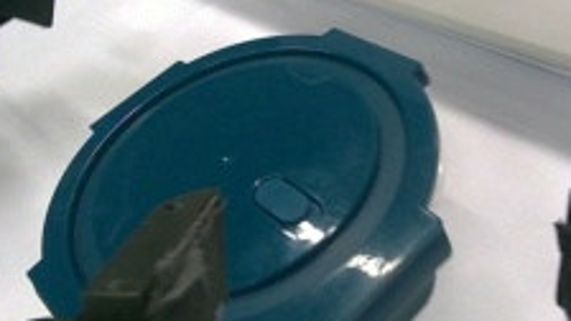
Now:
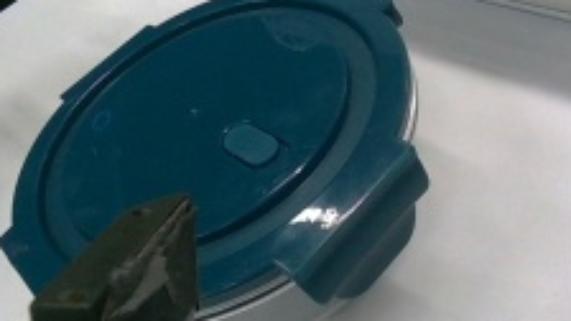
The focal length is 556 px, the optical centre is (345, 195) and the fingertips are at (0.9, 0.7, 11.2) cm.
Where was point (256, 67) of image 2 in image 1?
[288, 119]
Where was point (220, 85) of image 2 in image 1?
[252, 134]
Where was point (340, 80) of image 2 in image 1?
[370, 142]
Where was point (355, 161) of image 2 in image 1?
[384, 227]
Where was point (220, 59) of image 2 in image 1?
[252, 107]
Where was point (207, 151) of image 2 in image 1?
[239, 203]
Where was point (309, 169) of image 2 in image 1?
[339, 231]
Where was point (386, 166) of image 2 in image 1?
[414, 236]
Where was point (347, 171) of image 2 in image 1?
[377, 237]
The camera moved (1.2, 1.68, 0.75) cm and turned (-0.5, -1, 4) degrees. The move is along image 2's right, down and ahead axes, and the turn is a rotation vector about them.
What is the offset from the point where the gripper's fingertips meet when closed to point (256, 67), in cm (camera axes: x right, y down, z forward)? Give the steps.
Same point in image 1: (288, 119)
Lens distortion: small
Without the rotation = (288, 119) rotated by (0.5, 1, -4) degrees = (292, 118)
Shift in y = 118 − 67 = 51 px
Pixels from centre = 118 − 195 = -77 px
Depth = (focal length × move down − pixels from centre × move ahead) / shift = (556 × 1.68 − (-77) × 0.75) / 51 = (934.08 − (-57.75)) / 51 = 991.83 / 51 = 19.4 cm
Right of the camera = (x − centre x) × depth / focal length = (256 − 345) × 19.4 / 556 = -3.1 cm
Down from the camera = (y − centre y) × depth / focal length = (67 − 195) × 19.4 / 556 = -4.5 cm
Offset = (right, down, depth) − fingertips = (-3.1, -4.5, 19.4) − (0.9, 0.7, 11.2) = (-4.0, -5.2, 8.2) cm
Between the fingers? no
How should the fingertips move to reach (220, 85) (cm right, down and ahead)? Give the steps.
Same point in image 1: (252, 134)
Lens distortion: small
Without the rotation = (252, 134) rotated by (0.5, 1, -4) degrees = (258, 136)
Shift in y = 136 − 85 = 51 px
Pixels from centre = 136 − 195 = -59 px
Depth = (focal length × move down − pixels from centre × move ahead) / shift = (556 × 1.68 − (-59) × 0.75) / 51 = (934.08 − (-44.25)) / 51 = 978.33 / 51 = 19.2 cm
Right of the camera = (x − centre x) × depth / focal length = (220 − 345) × 19.2 / 556 = -4.3 cm
Down from the camera = (y − centre y) × depth / focal length = (85 − 195) × 19.2 / 556 = -3.8 cm
Offset = (right, down, depth) − fingertips = (-4.3, -3.8, 19.2) − (0.9, 0.7, 11.2) = (-5.2, -4.5, 8.0) cm
Between the fingers? no
